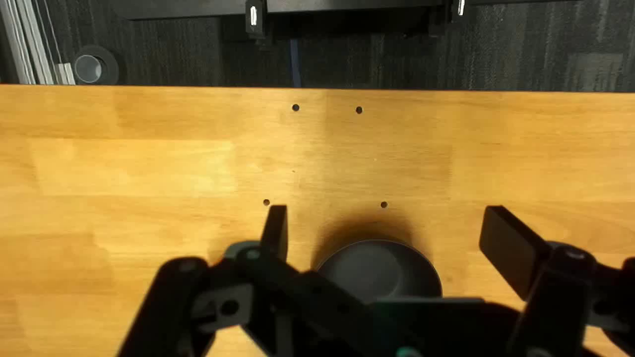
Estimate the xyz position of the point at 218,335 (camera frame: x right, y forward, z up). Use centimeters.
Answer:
(-15.0, 55.2, -23.7)

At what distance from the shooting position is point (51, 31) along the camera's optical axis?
1.198 m

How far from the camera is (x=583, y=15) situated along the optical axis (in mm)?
1163

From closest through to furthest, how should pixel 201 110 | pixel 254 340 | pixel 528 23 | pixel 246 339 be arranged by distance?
pixel 254 340 → pixel 201 110 → pixel 246 339 → pixel 528 23

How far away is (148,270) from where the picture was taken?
0.524m

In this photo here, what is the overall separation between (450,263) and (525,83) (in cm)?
97.2

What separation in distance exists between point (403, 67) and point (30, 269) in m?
1.094

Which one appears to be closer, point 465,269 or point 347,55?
point 465,269

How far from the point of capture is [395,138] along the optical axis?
18.51 inches

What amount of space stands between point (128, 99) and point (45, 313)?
1.161ft

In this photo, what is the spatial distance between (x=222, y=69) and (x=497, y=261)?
1.204 metres

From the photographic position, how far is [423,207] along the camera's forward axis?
493mm

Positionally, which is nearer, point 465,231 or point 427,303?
point 427,303

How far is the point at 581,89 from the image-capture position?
4.003 ft

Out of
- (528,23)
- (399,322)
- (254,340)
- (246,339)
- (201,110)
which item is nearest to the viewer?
(399,322)

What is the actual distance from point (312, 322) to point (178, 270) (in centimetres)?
4.4

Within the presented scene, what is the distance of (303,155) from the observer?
47.7cm

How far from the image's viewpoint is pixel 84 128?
473mm

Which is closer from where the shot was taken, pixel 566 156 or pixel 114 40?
pixel 566 156

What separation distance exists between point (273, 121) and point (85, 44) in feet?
3.575

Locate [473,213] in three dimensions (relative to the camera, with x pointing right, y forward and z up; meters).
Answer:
(0.211, 0.494, -0.045)

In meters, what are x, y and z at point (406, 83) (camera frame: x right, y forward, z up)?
(0.295, 1.218, 0.323)

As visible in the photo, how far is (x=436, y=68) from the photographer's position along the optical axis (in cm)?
120.4
